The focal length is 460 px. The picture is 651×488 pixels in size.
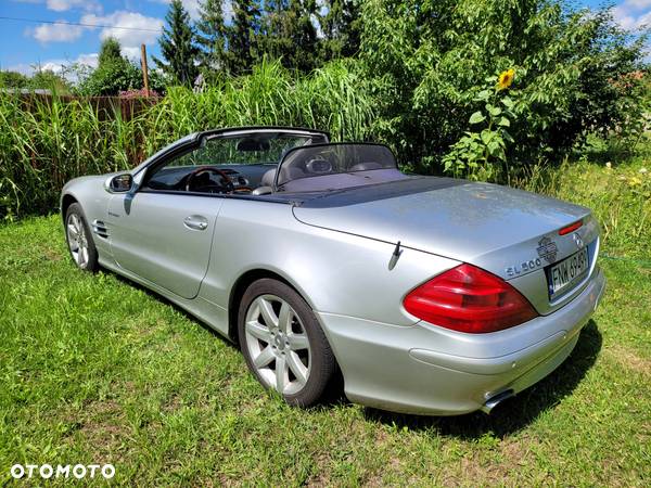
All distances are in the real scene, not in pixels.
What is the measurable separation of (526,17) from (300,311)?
4.73m

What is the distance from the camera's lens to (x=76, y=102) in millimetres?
6559

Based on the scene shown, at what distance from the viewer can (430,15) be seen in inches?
227

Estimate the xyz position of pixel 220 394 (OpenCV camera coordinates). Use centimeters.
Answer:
(-55, 79, 238)

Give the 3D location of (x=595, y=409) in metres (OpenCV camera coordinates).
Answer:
(1.29, 0.79, 2.17)

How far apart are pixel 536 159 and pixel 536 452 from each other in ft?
17.5

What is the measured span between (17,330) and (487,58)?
16.9 ft

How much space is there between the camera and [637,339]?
9.24 ft

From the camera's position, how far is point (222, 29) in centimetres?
3422

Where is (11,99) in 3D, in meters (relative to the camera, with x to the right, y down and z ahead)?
(-4.29, -1.98, 6.22)

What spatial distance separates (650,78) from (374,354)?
9199 mm

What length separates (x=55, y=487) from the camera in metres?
1.80

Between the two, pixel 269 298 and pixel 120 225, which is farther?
pixel 120 225

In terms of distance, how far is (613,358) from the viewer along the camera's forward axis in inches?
103

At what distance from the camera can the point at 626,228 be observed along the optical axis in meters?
4.59

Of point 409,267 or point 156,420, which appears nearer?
point 409,267

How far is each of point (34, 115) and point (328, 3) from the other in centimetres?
2849

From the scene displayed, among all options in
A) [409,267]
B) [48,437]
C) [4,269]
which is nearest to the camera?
[409,267]

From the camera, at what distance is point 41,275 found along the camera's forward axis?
399cm

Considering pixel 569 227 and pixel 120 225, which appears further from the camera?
pixel 120 225

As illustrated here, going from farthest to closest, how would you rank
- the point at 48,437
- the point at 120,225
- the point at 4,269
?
1. the point at 4,269
2. the point at 120,225
3. the point at 48,437

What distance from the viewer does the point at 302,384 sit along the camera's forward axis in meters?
2.17

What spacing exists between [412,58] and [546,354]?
4.36 meters
